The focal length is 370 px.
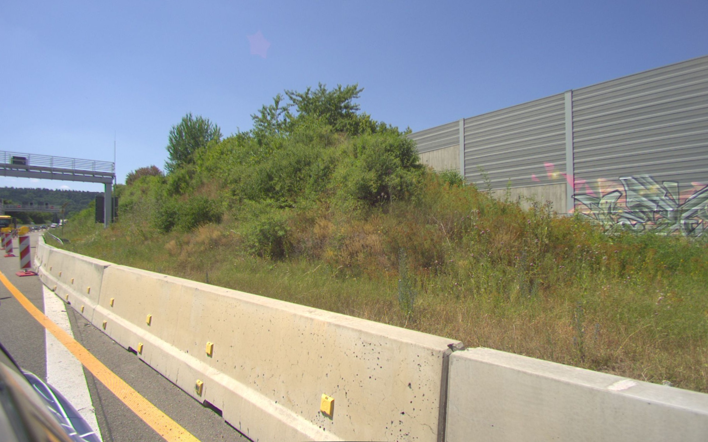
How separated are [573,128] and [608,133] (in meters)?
1.03

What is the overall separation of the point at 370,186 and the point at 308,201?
6.46ft

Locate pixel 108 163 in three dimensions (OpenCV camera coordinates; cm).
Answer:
(-2225, -506, 3417)

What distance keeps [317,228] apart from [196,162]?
29229mm

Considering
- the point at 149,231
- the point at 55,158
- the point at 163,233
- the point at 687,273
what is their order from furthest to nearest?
the point at 55,158 > the point at 149,231 > the point at 163,233 > the point at 687,273

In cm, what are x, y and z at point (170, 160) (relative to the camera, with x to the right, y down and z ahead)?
(-1930, -622, 3997)

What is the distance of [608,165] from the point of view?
11.3m

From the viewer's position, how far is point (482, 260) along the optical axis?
758 cm

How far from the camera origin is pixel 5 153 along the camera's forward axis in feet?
96.9

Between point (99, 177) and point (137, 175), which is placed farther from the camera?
point (137, 175)

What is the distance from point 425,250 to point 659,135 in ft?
25.7

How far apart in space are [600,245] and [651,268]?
923 mm

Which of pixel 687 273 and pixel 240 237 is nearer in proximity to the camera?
pixel 687 273

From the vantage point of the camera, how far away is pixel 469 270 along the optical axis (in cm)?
758

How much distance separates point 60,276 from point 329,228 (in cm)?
642

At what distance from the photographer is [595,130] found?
11520 millimetres

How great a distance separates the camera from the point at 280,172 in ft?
47.0

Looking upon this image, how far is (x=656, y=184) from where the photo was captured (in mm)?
10406

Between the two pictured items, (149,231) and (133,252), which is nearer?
(133,252)

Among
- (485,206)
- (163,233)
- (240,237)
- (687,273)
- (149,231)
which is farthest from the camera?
(149,231)

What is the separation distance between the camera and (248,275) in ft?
30.9

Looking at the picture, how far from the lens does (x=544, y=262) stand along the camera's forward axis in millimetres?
7974

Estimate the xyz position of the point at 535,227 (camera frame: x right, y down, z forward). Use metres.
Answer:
(4.26, 0.17, 8.38)
